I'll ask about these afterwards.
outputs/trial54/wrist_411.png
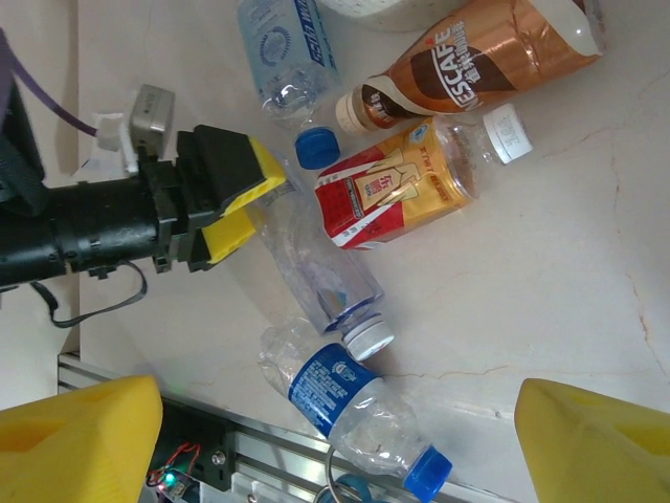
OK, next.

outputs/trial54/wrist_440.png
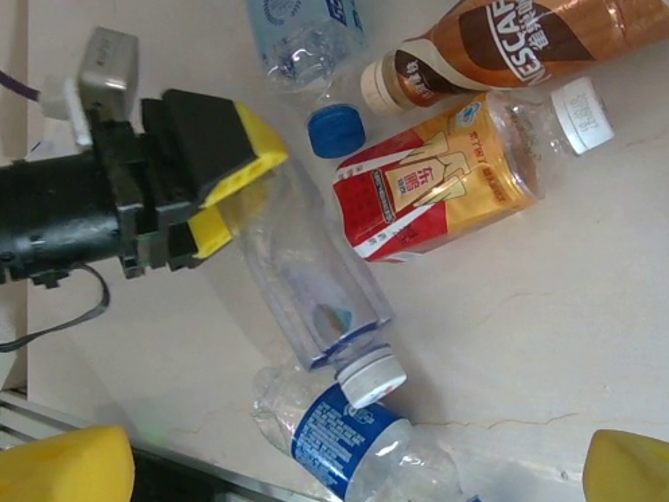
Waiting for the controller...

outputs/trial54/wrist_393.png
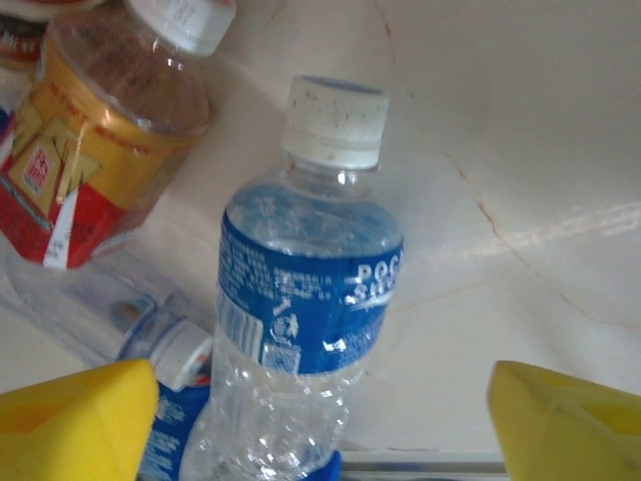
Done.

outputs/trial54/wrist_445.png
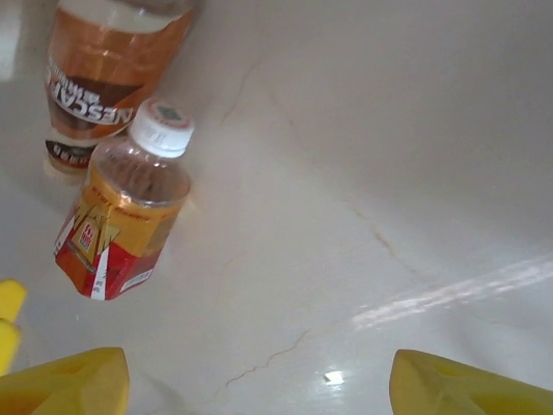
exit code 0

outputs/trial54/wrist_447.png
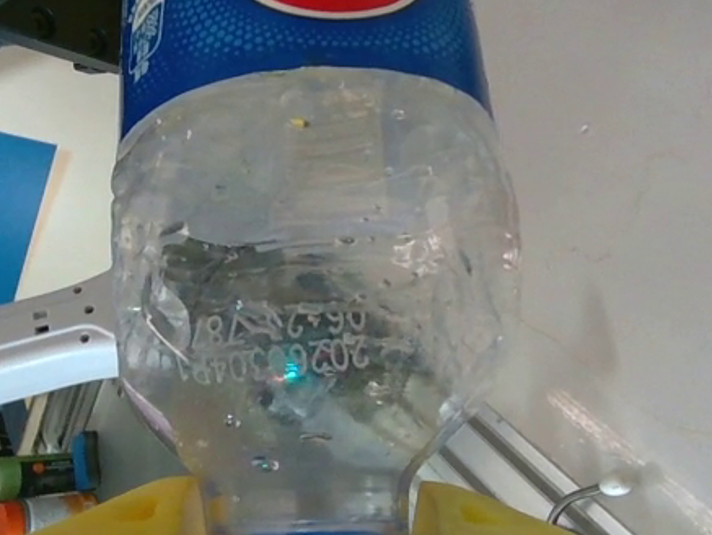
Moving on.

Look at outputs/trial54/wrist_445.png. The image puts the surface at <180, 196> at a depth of 9.1 inches.
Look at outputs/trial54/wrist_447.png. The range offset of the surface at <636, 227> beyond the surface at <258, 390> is 10.6 inches.
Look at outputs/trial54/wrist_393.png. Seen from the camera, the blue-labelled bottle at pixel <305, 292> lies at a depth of 4.5 inches.
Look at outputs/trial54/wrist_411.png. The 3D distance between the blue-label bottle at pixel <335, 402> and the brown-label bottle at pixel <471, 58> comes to 8.7 inches.
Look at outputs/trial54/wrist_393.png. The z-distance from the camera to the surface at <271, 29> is 5.8 inches.
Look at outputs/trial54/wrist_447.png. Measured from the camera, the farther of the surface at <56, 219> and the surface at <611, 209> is the surface at <56, 219>.
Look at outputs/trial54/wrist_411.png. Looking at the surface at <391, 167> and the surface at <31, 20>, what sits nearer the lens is the surface at <391, 167>.
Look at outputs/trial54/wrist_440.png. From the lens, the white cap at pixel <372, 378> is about 10.5 inches away.
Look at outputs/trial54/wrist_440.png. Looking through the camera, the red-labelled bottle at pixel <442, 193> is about 9.6 inches away.
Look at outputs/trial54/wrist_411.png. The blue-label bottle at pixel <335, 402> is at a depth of 10.6 inches.
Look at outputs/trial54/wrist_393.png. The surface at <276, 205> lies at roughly 4.7 inches from the camera.
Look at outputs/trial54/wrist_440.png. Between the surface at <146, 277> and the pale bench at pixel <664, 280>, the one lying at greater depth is the surface at <146, 277>.
